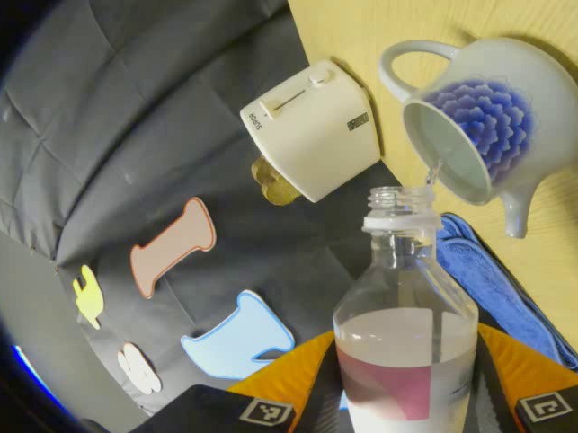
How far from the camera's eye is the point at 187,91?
1.631ft

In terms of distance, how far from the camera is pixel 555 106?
6.3cm

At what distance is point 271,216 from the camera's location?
588mm

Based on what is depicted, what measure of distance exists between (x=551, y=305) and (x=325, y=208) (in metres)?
0.435

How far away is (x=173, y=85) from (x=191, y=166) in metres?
0.194

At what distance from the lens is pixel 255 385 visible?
0.095 metres

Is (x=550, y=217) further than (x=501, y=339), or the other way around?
(x=550, y=217)

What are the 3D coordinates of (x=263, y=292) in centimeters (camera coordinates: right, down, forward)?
(-5.9, 17.1, 57.0)

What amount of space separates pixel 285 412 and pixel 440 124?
5.60 inches

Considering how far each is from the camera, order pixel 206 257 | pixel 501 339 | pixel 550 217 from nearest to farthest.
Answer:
pixel 501 339
pixel 550 217
pixel 206 257

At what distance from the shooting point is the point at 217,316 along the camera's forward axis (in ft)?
1.977

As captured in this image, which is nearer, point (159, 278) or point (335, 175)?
point (335, 175)

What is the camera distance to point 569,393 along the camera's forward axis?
3.9 centimetres

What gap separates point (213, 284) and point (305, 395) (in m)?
0.568

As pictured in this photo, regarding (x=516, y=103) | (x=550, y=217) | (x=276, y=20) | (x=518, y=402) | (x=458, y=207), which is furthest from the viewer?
(x=276, y=20)

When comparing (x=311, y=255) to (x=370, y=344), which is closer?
(x=370, y=344)

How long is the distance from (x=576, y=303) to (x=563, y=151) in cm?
24.7

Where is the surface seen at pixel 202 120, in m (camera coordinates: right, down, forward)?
(-0.177, -0.194, 0.504)

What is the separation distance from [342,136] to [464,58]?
0.982 feet

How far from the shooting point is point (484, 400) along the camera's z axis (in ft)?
0.213

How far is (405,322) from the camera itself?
0.089 m

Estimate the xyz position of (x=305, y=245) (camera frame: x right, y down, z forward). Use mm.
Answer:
(30, 64, 555)

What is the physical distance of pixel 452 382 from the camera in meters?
0.081
